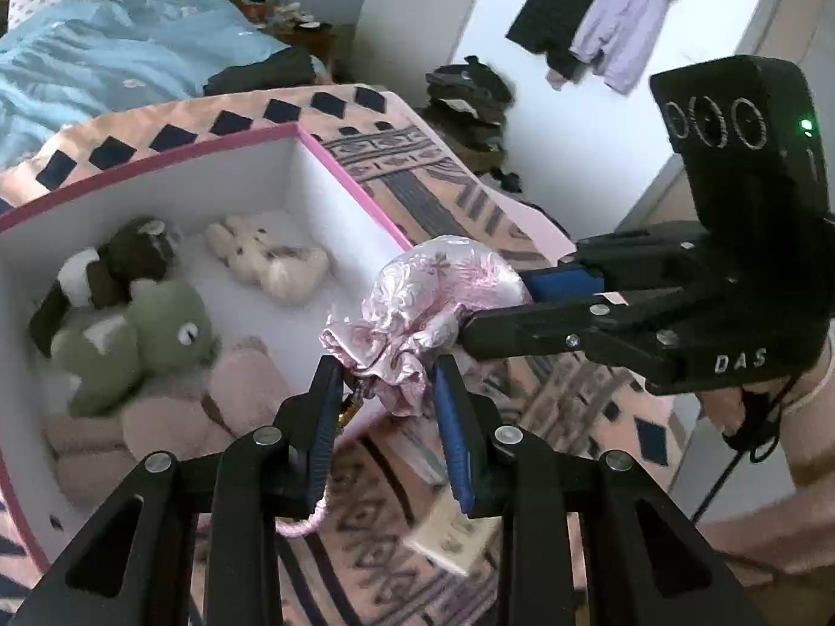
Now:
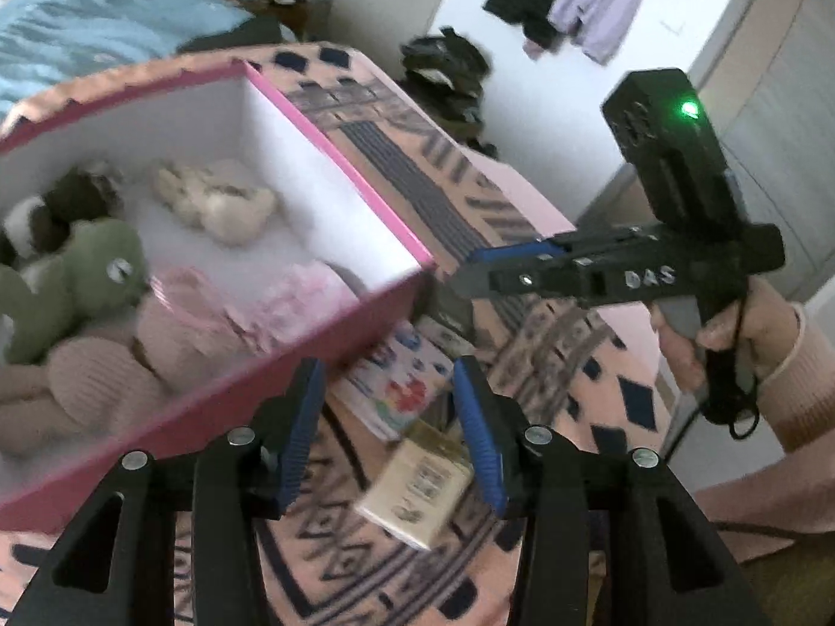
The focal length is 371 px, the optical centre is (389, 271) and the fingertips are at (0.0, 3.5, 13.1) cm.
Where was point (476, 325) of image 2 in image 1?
[510, 377]
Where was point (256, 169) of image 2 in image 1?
[305, 224]
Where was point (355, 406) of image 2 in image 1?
[407, 455]
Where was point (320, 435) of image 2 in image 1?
[373, 477]
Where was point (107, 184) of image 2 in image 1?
[166, 244]
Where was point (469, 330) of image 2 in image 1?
[505, 382]
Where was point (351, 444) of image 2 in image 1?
[401, 487]
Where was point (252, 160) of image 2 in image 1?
[301, 215]
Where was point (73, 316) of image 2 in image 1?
[140, 373]
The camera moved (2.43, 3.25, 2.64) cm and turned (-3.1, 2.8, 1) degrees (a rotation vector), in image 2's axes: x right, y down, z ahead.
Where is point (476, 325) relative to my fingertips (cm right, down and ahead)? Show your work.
In image 1: (510, 377)
Lens distortion: too large to triangulate
Depth ~ 32.1 cm
Right of the camera ~ 7.7 cm
Down from the camera ~ 4.8 cm
Offset = (right, down, depth) - fingertips = (7.7, 4.8, 32.1) - (0.0, 3.5, 13.1) = (7.7, 1.3, 19.0) cm
Would the fingertips close on that exact spot? no
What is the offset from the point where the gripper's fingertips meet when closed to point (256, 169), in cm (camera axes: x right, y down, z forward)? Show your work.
In image 1: (305, 224)
Lens distortion: too large to triangulate
Depth ~ 31.7 cm
Right of the camera ~ -12.3 cm
Down from the camera ~ -9.4 cm
Offset = (right, down, depth) - fingertips = (-12.3, -9.4, 31.7) - (0.0, 3.5, 13.1) = (-12.3, -12.9, 18.6) cm
Would the fingertips close on that exact spot? no
